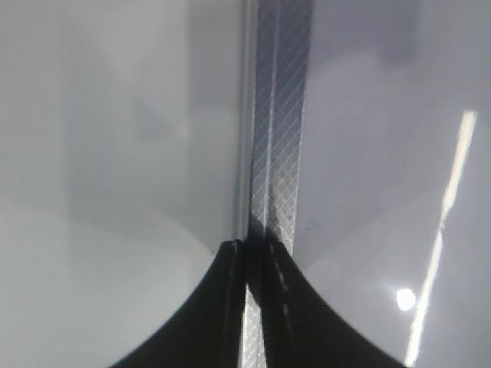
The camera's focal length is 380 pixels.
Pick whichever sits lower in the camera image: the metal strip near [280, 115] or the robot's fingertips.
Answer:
The robot's fingertips.
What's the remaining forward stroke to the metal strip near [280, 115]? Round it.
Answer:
2 centimetres.
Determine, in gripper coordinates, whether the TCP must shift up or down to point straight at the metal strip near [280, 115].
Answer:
Up.
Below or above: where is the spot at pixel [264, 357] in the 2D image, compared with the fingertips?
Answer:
Below.
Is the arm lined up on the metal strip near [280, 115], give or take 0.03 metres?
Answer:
Nope.
